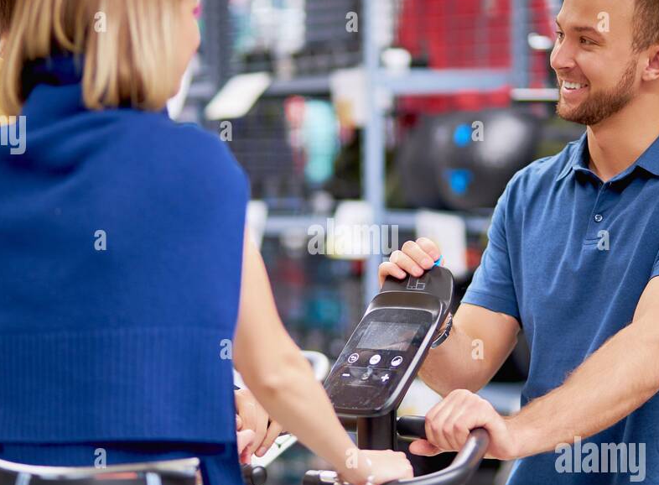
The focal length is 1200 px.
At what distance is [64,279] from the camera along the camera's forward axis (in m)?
1.32

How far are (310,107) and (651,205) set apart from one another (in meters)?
3.42

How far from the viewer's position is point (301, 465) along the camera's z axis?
16.6 feet

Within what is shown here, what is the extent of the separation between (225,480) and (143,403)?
0.54ft

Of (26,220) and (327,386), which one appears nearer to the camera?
(26,220)

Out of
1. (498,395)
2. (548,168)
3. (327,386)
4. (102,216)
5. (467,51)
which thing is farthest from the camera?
(467,51)

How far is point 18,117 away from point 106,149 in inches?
6.3

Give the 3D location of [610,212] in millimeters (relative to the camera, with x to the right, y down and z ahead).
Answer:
(471, -50, 2007)

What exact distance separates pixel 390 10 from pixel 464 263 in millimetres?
1320

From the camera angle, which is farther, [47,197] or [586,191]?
[586,191]

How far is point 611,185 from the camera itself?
2.02m

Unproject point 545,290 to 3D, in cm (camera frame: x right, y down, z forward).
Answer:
(37, 8, 203)

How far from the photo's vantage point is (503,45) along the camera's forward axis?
15.6 ft

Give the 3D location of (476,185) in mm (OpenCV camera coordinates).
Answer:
(502, -196, 4097)

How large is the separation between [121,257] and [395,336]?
61 cm

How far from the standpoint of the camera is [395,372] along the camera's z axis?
175 centimetres

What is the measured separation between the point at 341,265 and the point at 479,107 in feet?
2.82

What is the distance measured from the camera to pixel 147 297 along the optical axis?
4.32 ft

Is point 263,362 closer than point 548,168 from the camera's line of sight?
Yes

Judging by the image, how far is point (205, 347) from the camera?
1345 millimetres

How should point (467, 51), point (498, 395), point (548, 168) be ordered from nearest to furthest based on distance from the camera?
point (548, 168) → point (498, 395) → point (467, 51)

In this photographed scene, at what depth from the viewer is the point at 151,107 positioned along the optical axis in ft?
4.50

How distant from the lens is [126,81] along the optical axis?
1.35 m
